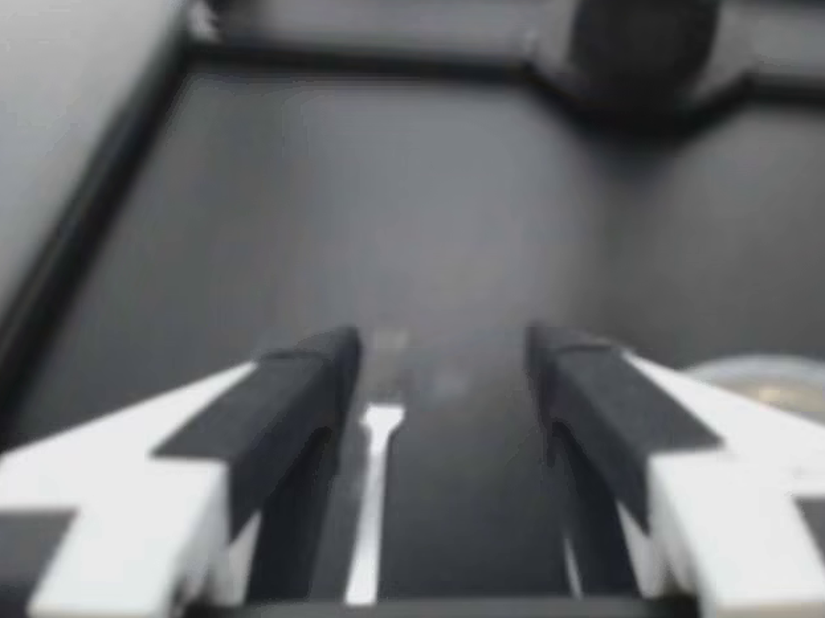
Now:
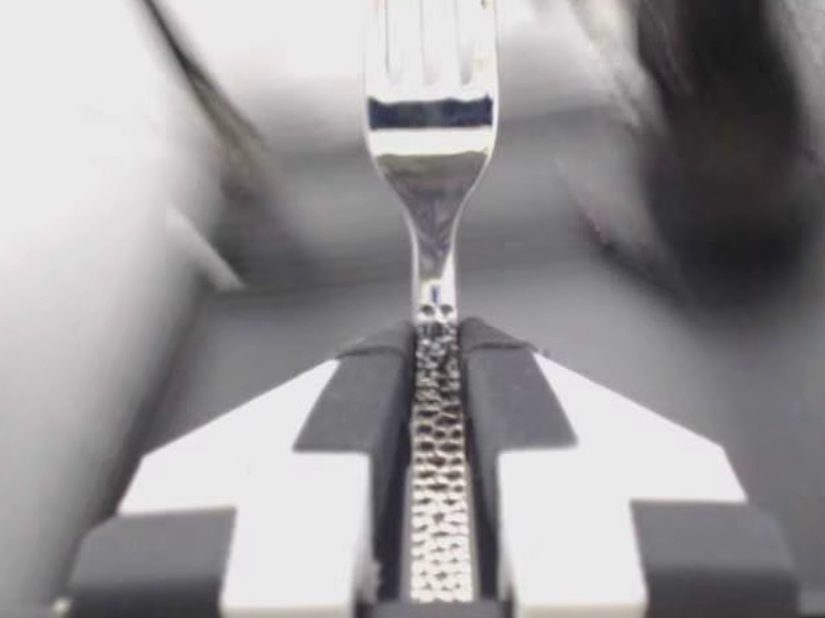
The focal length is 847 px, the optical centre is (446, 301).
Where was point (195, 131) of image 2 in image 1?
out of view
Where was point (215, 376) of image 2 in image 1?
[186, 88]
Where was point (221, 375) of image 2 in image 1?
[192, 88]
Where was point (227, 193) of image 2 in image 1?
out of view
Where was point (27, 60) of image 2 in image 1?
out of view
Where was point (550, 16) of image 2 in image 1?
out of view
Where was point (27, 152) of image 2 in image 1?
out of view
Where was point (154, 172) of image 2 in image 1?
out of view
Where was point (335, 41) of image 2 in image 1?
out of view
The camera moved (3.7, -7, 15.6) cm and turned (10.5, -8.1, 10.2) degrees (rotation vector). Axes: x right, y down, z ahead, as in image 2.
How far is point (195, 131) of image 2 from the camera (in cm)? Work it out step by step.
In image 1: out of view, so can't triangulate
Depth ≈ 74.9 cm
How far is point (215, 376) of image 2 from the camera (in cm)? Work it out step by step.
In image 1: (186, 88)
Lens distortion: small
Without the rotation = (186, 88) rotated by (-10.5, 8.1, -10.2) degrees = (299, 287)
Disparity in y = 287 − 376 = -89 px
Pixels from centre = 287 − 301 = -14 px
Depth = (focal length × move down − pixels from centre × move ahead) ÷ disparity = (847 × (-7) − (-14) × 15.6) ÷ (-89) = (-5929 − (-218.4)) ÷ (-89) = -5710.6 ÷ (-89) = 64.2 cm
